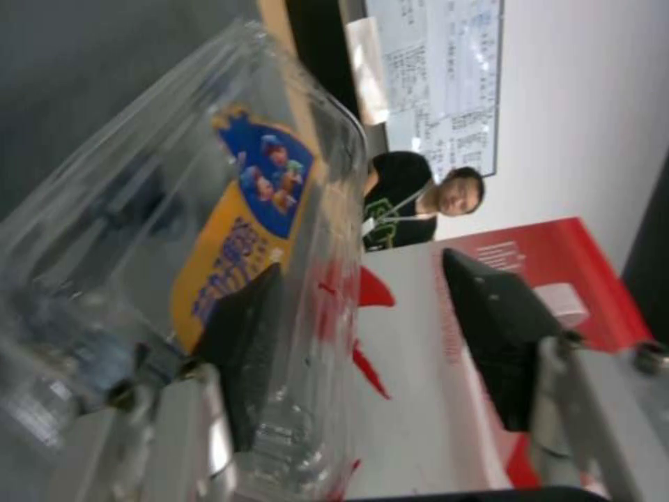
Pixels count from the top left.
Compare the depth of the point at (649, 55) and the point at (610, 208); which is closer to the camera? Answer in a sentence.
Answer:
The point at (649, 55) is nearer the lens.
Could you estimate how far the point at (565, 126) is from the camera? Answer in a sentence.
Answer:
I'd say 2.61 metres.
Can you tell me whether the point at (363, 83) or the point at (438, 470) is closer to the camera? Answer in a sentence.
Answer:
The nearer one is the point at (438, 470).
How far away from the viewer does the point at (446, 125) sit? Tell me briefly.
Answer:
Looks like 2.62 metres.
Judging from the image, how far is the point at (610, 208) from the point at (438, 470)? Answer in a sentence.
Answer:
I'd say 3.63 metres.
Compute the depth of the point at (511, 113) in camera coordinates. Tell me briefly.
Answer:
2.57 metres.
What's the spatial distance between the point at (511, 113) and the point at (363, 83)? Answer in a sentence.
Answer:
The distance is about 2.48 metres.
